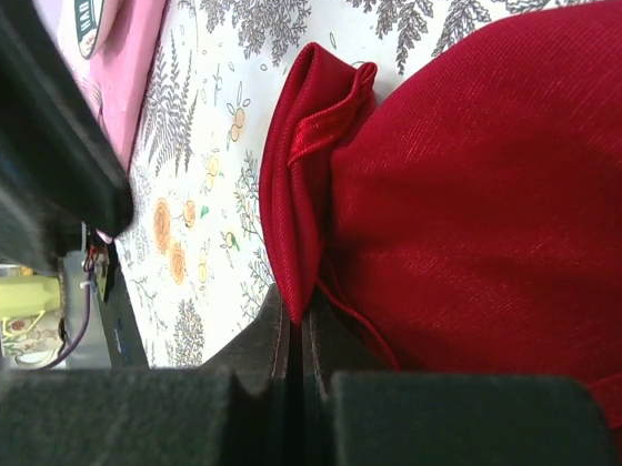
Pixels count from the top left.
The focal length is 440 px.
In camera coordinates, the point at x=414, y=89 has a depth of 89 mm.
In camera coordinates, the point at x=119, y=312 has a depth of 432 mm.
In the real scene, the point at x=253, y=305 and the point at x=527, y=363 are separated by 128 mm, point to point.
The scene depth at the point at x=310, y=275 is 112 mm.
The point at x=60, y=242 is at a depth of 77 mm.
In this image, the depth of the point at x=527, y=363 is roughly 89 mm.
Of the point at x=166, y=112 and the point at x=253, y=305, the camera is closer to the point at x=253, y=305.
The point at x=414, y=89 and the point at x=310, y=275 sit about 51 mm from each other.
